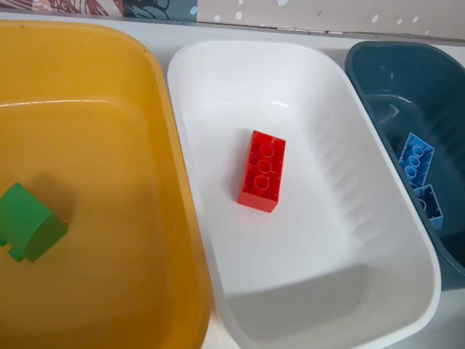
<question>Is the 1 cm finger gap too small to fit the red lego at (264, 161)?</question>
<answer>yes</answer>
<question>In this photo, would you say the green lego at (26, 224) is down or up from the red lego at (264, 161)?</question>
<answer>down</answer>
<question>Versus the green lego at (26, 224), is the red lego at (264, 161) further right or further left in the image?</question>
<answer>right</answer>
